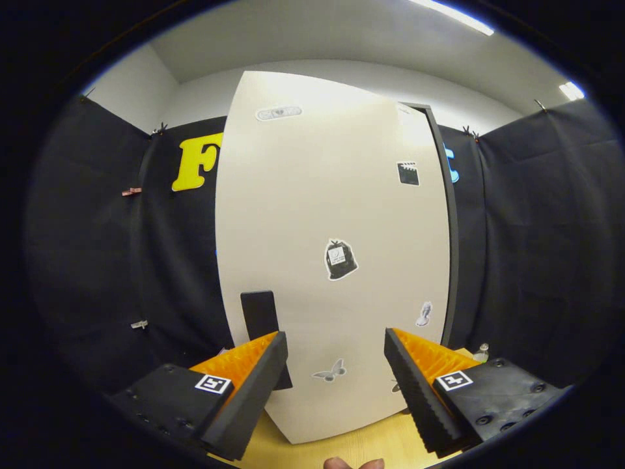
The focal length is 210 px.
the surface at (426, 363)/the surface at (467, 348) closer to camera:
surface at (426, 363)
measured depth of the surface at (461, 326) (centimetres):
85.0
the surface at (499, 291) distance from viewpoint (centimetres):
74.1
Euclidean distance the surface at (416, 361) to the surface at (461, 326) (centimetres):
120.5
closest between the surface at (416, 361) and the surface at (181, 210):
surface at (416, 361)
the surface at (430, 373) camera range (centimetres):
7.2
